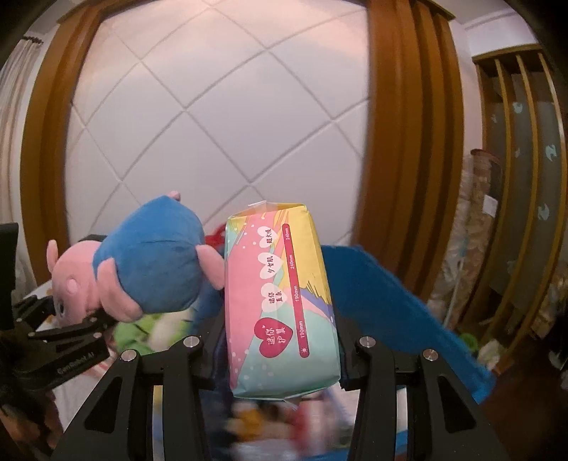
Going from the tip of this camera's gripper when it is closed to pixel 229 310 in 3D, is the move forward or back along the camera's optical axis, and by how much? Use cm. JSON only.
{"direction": "back", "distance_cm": 4.5}

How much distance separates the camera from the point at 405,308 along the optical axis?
1.210 feet

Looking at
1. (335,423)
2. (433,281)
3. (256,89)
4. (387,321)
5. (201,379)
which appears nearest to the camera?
(201,379)

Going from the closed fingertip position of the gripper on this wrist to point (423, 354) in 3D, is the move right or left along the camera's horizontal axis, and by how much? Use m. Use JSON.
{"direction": "right", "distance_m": 0.052}

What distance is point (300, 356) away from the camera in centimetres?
7.2

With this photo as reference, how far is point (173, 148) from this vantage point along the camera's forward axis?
735 mm

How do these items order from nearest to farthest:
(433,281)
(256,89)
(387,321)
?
(387,321) < (256,89) < (433,281)

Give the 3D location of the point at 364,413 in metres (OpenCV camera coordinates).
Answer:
(0.023, 0.046, 0.042)

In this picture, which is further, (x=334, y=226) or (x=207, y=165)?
(x=334, y=226)

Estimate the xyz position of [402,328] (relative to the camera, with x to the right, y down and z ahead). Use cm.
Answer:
(24.4, 17.2, 36.2)

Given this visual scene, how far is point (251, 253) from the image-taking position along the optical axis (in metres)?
0.093

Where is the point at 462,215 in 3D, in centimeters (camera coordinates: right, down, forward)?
(87.8, -12.9, 77.8)

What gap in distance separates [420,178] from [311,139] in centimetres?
45.1

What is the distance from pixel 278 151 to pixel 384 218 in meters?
0.479

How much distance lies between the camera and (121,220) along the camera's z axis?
0.803 metres

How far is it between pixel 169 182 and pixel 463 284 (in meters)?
1.472

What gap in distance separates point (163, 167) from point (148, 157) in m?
0.087

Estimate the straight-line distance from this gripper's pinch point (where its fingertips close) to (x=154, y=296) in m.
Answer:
0.092

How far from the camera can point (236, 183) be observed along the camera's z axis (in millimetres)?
804

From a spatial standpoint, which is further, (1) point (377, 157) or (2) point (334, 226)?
(2) point (334, 226)

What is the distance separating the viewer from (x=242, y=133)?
743 mm

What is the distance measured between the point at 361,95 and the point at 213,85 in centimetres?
59.7

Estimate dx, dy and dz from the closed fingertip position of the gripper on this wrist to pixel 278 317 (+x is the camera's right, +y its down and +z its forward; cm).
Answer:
(-0.2, -0.8, -5.0)

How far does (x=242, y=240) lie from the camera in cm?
9.8

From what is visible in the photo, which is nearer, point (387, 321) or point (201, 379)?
point (201, 379)

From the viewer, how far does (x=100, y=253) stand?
0.427ft

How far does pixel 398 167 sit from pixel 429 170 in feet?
0.471
